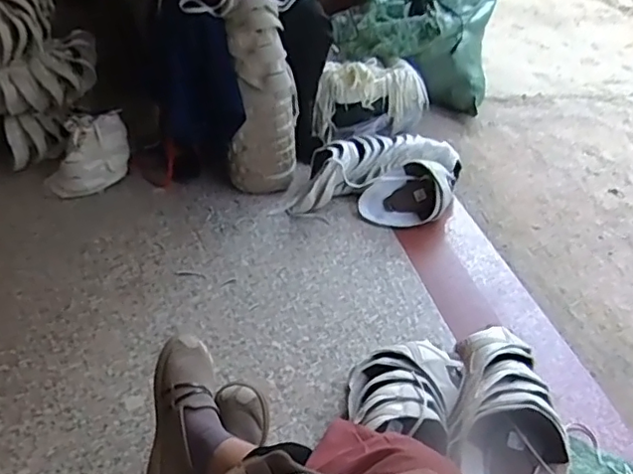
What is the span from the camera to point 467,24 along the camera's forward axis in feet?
7.140

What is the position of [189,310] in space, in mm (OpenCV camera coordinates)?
(-267, 158, 1223)

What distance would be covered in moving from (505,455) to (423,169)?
0.803 meters

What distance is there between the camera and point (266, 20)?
140.1 centimetres

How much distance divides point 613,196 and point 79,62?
1659mm

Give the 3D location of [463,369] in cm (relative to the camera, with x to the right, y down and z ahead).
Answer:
(24.8, 22.3, 95.2)

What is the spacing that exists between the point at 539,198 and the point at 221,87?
0.953 meters

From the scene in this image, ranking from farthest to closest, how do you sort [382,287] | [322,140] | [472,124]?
[472,124]
[322,140]
[382,287]

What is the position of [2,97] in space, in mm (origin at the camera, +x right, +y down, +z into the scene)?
(-820, -357, 1596)

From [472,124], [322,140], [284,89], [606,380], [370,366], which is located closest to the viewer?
[370,366]

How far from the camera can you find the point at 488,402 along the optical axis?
2.948ft

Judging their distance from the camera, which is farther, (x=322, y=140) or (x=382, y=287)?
(x=322, y=140)

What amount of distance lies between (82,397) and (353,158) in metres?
0.869

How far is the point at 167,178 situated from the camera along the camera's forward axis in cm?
163.9

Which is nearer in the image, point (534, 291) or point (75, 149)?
point (534, 291)

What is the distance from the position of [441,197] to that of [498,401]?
0.693 m

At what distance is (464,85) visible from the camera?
6.798ft

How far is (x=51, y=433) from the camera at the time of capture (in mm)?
980

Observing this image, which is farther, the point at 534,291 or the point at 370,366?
the point at 534,291

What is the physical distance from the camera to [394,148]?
1.582 meters

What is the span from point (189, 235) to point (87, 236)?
24.4 centimetres

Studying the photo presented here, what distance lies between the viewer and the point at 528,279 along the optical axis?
134.7cm

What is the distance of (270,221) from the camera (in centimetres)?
148.2
